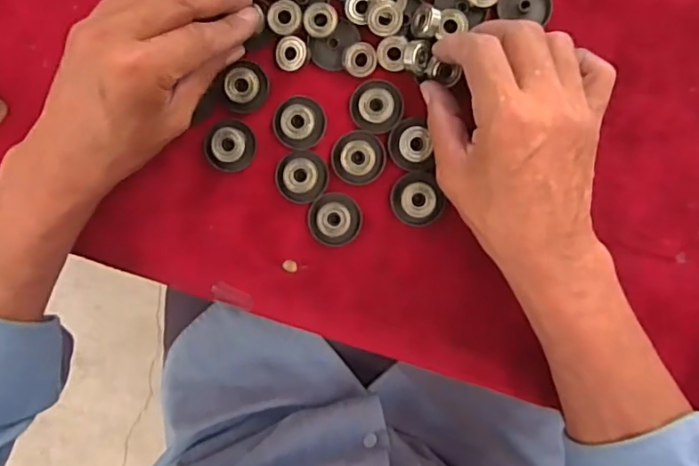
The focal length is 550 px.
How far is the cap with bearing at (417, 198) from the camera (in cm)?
34.1
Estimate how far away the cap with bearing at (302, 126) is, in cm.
34.6
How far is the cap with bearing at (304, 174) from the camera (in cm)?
34.6
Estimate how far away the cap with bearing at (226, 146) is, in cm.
35.0
